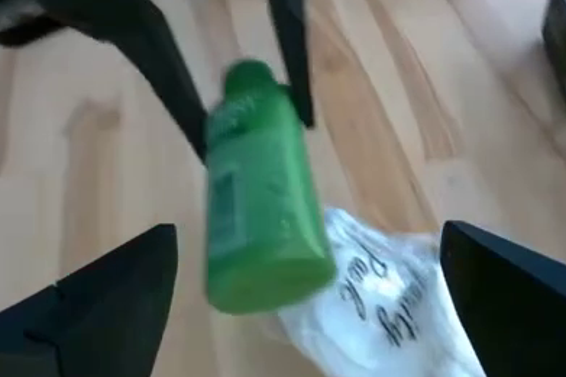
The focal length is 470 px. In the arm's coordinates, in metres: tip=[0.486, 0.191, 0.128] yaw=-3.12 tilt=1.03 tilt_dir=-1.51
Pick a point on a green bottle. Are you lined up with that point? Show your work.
Green bottle: pixel (269, 258)
Going straight down, the gripper lands at: (320, 279)
Error right in the picture ≈ -0.013 m
Error up in the picture ≈ 0.002 m
Picture right, in the arm's axes = (cos(yaw), sin(yaw)) = (cos(-3.12), sin(-3.12)) = (-1.000, -0.022)
Picture up, in the arm's axes = (-sin(yaw), cos(yaw)) = (0.022, -1.000)
Move = error right × picture right + error up × picture up = -0.013 × (-1.000, -0.022) + 0.002 × (0.022, -1.000) = (0.013, -0.002) m
Target = tip + move = (0.486, 0.191) + (0.013, -0.002) = (0.499, 0.189) m
Distance to move = √(0.013² + (-0.002)²) = 0.013 m
Lined up (within 0.02 m)? 0.013 < 0.02, so yes
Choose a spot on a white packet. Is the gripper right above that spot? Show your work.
White packet: pixel (375, 329)
Going straight down, the gripper lands at: (320, 279)
Error right in the picture ≈ 0.026 m
Error up in the picture ≈ 0.017 m, after correcting for the viewing angle (in raw pixels, the point is below the landing spot)
Picture right, in the arm's axes = (cos(yaw), sin(yaw)) = (cos(-3.12), sin(-3.12)) = (-1.000, -0.022)
Picture up, in the arm's axes = (-sin(yaw), cos(yaw)) = (0.022, -1.000)
Move = error right × picture right + error up × picture up = 0.026 × (-1.000, -0.022) + 0.017 × (0.022, -1.000) = (-0.026, -0.018) m
Target = tip + move = (0.486, 0.191) + (-0.026, -0.018) = (0.460, 0.173) m
Distance to move = √((-0.026)² + (-0.018)²) = 0.032 m
Lined up (within 0.02 m)? 0.032 ≥ 0.02, so no
